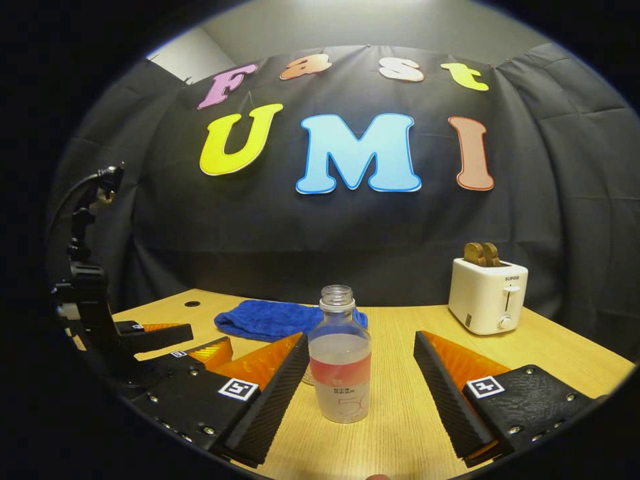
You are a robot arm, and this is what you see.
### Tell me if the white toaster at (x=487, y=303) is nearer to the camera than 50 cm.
Yes.

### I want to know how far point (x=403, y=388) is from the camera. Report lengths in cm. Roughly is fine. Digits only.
22

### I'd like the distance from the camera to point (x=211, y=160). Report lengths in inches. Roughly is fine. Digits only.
27

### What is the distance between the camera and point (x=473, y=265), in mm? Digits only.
364

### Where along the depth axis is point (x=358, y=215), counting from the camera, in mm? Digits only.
582

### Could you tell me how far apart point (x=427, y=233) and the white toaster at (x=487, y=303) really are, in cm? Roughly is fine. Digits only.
29

